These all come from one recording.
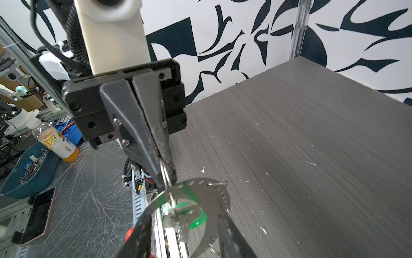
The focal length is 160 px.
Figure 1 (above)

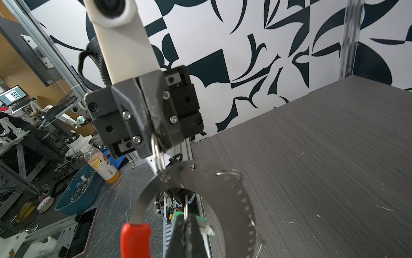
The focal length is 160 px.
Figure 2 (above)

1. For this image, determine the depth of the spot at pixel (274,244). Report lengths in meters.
Around 0.380 metres.
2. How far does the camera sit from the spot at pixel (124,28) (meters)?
Around 0.128 metres.
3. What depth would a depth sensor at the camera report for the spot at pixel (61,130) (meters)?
Around 0.990 metres.
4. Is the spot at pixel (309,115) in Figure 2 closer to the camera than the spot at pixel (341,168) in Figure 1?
No.
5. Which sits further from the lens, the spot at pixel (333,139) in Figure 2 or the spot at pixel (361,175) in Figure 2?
The spot at pixel (333,139) in Figure 2.
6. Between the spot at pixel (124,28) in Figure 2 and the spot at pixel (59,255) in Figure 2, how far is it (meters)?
Around 0.720 metres.
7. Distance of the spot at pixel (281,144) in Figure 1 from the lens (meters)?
Around 0.520 metres.
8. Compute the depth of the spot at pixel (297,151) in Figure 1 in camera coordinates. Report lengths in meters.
Around 0.497 metres.
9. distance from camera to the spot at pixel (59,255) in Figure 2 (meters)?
Around 0.476 metres.
